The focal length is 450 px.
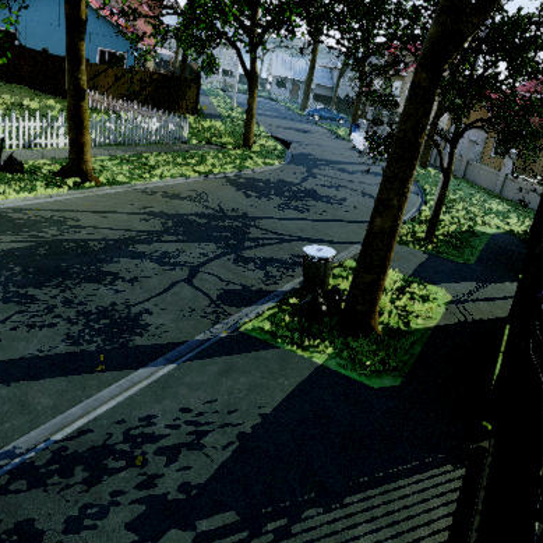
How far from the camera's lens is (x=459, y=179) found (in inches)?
1003

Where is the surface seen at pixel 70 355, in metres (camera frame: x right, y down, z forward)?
(-2.63, 1.07, 6.70)

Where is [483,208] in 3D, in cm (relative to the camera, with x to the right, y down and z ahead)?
(988, -291, 1930)

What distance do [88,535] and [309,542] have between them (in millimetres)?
1922

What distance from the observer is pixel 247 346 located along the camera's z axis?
7.30 metres

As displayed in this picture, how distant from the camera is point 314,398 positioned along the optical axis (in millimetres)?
6264

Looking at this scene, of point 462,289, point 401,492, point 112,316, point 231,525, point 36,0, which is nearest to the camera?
point 231,525

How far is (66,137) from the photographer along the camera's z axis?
17512 millimetres

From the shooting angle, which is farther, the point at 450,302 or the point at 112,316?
the point at 450,302

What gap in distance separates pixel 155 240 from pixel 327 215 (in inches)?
236

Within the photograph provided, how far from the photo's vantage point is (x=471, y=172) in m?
25.7

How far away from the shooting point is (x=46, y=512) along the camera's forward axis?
464 centimetres

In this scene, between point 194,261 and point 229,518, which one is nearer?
point 229,518

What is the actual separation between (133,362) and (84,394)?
780mm

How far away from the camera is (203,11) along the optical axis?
1068 centimetres

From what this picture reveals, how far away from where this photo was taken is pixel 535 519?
6.80 feet

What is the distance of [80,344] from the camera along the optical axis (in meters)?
6.94

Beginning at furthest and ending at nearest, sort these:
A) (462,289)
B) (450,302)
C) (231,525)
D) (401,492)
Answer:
(462,289) → (450,302) → (401,492) → (231,525)

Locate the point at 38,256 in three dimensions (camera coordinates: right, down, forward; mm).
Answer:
(-4252, -366, 9162)

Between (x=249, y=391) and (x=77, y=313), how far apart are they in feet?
10.3

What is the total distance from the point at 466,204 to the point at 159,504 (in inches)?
732

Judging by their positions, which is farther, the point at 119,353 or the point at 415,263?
the point at 415,263

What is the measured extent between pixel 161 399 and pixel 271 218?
8.02 m
